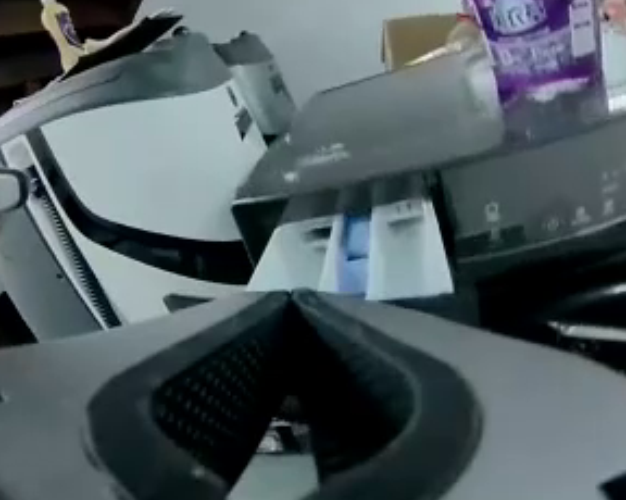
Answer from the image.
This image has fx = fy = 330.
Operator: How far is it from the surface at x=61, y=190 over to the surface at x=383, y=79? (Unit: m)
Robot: The 3D distance between the surface at x=61, y=190 and the surface at x=383, y=79 comes to 0.652 m.
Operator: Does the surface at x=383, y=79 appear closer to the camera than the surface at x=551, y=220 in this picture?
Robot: no
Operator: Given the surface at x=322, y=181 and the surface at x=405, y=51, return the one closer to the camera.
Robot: Looking at the surface at x=322, y=181 and the surface at x=405, y=51, what sits nearer the lens is the surface at x=322, y=181.
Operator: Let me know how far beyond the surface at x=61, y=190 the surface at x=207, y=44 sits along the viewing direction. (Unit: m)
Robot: From the camera, the surface at x=207, y=44 is more distant than the surface at x=61, y=190 by 0.102 m.
